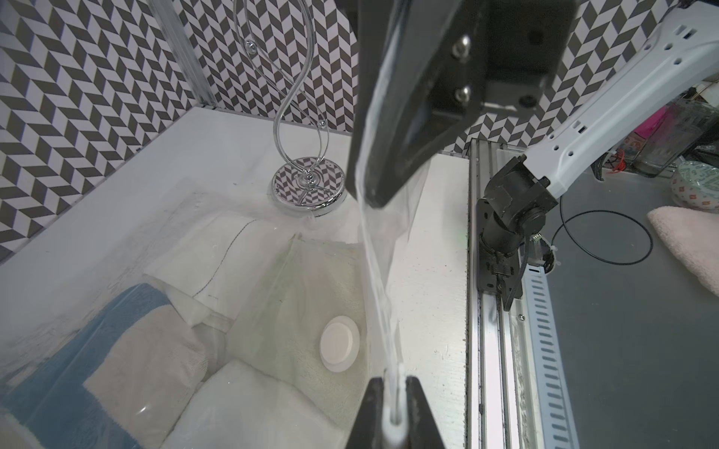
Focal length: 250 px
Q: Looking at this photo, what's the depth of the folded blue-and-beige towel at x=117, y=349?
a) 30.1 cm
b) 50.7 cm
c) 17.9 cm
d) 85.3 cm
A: a)
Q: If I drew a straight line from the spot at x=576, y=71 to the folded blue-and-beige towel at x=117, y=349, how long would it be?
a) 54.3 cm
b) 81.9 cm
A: b)
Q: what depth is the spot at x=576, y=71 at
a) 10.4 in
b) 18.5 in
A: b)
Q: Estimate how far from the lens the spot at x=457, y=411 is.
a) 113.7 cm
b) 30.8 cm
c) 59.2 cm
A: b)
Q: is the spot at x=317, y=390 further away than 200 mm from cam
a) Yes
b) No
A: a)
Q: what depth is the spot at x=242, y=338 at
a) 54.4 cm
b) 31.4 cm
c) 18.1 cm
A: b)
